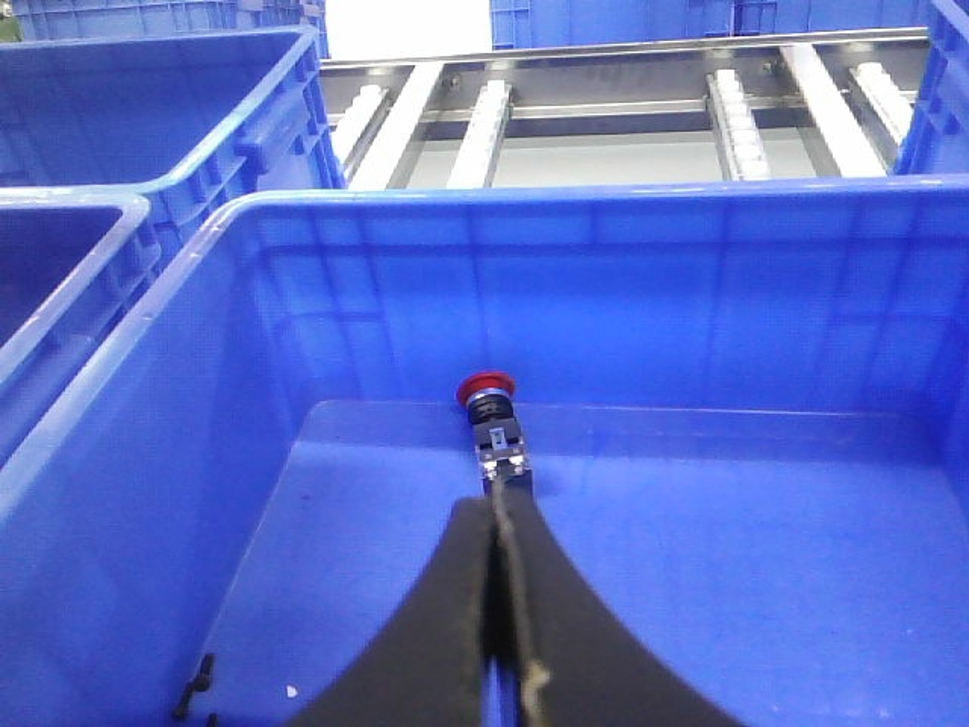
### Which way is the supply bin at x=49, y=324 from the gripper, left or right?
Looks like left.

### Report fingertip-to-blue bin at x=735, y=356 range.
I'd put it at 0.375 m.

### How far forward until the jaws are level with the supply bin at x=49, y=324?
Still 0.239 m.

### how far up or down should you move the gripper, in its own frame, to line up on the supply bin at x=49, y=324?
You'd move 0.045 m down.

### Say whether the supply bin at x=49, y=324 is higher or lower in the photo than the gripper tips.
In the photo, the supply bin at x=49, y=324 appears higher than the gripper tips.

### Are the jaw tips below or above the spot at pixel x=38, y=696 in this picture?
The jaw tips appear above the spot at pixel x=38, y=696 in the picture.

